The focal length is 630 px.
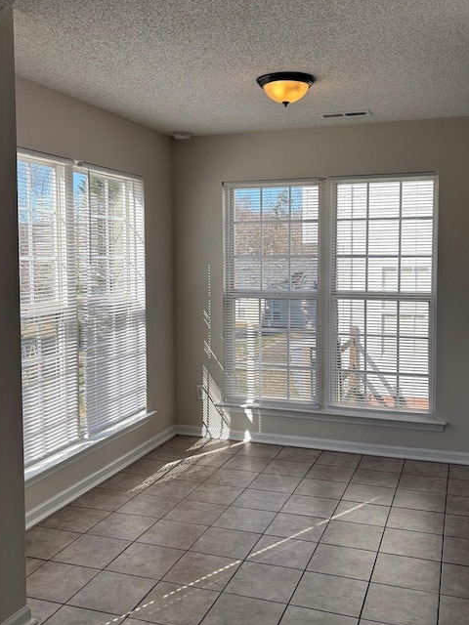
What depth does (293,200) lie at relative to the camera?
5007 mm

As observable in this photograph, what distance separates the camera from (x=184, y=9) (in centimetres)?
250

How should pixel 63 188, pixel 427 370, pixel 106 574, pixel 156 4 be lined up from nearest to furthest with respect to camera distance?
pixel 156 4
pixel 106 574
pixel 63 188
pixel 427 370

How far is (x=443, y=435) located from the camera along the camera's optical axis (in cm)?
476

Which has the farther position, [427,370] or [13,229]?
[427,370]

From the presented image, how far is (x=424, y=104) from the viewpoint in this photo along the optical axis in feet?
13.5

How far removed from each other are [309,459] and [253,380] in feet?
2.69

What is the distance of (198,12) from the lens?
8.30ft

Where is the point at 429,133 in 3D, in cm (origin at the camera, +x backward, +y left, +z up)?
(-458, -145, 133)

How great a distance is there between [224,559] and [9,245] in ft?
6.37

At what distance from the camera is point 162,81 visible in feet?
11.7

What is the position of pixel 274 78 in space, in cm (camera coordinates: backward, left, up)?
(-342, -22, 130)

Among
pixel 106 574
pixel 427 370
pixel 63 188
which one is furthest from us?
pixel 427 370

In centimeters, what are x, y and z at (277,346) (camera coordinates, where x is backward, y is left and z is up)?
(-518, -35, -28)

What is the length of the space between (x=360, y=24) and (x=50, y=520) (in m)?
3.22

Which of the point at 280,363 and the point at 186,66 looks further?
the point at 280,363

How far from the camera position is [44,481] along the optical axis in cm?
384

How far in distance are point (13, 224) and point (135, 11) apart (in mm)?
1016

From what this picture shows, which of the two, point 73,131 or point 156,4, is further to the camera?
point 73,131

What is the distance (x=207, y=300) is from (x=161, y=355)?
0.61m

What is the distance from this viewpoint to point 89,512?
3925 mm

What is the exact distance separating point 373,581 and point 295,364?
222cm

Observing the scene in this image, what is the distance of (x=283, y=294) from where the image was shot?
5114mm
